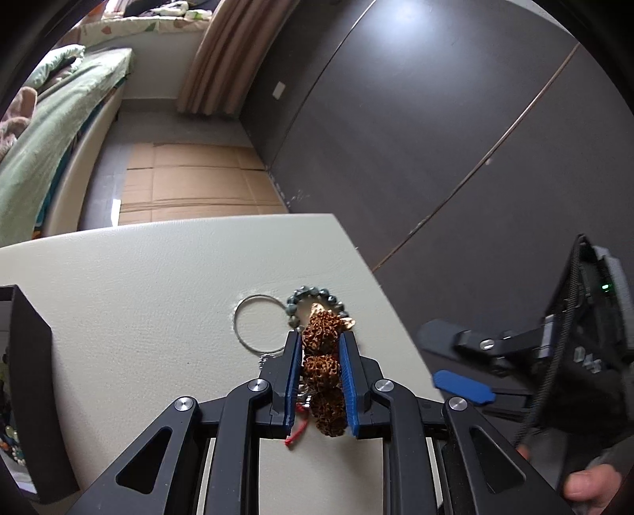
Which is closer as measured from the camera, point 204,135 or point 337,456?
point 337,456

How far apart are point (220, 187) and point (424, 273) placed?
2.698 ft

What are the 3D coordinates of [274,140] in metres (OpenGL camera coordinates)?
(-0.219, 0.656, -1.046)

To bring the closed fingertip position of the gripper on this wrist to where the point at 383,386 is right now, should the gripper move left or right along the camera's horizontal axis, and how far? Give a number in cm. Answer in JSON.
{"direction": "right", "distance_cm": 2.2}

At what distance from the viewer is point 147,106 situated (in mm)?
934

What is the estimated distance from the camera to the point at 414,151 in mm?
545

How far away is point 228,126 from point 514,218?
5.008 feet

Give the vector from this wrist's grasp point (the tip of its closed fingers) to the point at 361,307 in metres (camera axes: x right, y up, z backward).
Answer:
(0.043, 0.002, -0.114)

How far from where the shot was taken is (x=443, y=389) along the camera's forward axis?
0.173m

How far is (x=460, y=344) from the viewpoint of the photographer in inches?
3.82

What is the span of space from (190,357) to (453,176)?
60.4 cm

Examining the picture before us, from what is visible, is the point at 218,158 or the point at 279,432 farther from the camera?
the point at 218,158

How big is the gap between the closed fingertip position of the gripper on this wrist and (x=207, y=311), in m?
0.092

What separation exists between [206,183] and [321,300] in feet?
2.941

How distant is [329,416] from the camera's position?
103 millimetres

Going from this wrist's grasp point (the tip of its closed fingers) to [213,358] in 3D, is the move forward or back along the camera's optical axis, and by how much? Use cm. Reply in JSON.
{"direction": "forward", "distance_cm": 2.1}

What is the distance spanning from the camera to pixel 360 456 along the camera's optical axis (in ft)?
0.503

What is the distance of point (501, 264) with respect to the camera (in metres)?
0.426

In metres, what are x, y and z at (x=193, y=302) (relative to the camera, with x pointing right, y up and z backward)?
(-0.095, -0.020, -0.166)

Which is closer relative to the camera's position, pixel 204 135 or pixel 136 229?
pixel 136 229

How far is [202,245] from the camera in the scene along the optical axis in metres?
0.198

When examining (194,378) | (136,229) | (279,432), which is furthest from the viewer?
(136,229)

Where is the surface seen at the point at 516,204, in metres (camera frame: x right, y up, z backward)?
(0.421, 0.152, -0.377)

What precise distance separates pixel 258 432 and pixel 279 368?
0.094ft

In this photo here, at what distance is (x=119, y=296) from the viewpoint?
0.135 metres

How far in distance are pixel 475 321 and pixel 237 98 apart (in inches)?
64.46

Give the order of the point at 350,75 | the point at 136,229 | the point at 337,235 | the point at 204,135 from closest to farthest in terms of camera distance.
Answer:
the point at 136,229 → the point at 337,235 → the point at 350,75 → the point at 204,135
